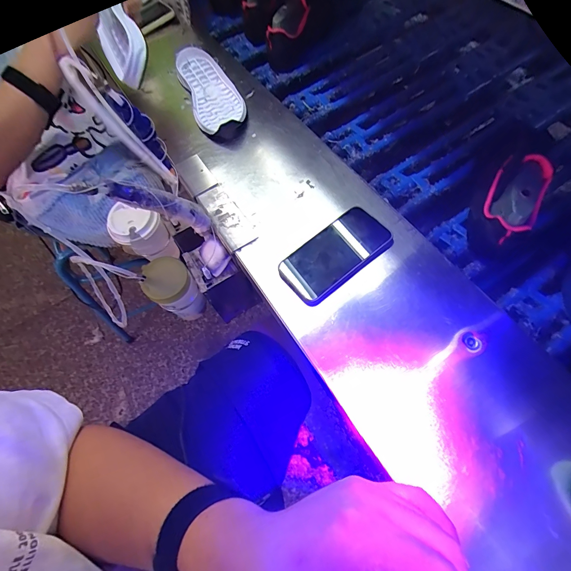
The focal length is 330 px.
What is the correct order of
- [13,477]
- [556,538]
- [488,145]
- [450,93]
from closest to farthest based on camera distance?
[13,477], [556,538], [488,145], [450,93]

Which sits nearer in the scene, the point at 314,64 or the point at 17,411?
the point at 17,411

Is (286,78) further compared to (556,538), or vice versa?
(286,78)

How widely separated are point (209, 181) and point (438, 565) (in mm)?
601

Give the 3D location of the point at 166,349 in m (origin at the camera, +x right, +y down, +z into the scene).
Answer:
(-0.460, 0.248, 1.271)

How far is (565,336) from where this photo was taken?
1.446 feet

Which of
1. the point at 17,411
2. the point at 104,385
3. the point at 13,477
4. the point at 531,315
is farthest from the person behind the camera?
the point at 104,385

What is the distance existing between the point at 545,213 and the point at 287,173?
0.432 metres

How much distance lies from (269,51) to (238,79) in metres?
0.100

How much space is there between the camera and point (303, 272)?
1.539ft

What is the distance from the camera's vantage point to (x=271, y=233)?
525 millimetres

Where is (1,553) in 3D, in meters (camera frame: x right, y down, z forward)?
(-0.171, 0.161, 0.197)

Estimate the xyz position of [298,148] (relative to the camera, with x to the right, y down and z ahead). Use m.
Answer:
(0.024, -0.250, 0.599)

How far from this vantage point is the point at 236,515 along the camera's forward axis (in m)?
0.209

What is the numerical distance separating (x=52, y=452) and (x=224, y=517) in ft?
0.512

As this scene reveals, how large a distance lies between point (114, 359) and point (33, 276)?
69.5 cm

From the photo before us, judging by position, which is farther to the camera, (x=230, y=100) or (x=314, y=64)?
(x=314, y=64)

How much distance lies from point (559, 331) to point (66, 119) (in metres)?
0.942

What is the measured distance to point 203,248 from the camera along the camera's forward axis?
566 millimetres

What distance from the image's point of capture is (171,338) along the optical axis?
51.24 inches

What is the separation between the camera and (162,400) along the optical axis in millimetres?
568

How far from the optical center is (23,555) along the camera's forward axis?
20.8cm

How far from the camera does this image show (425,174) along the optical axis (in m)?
0.585
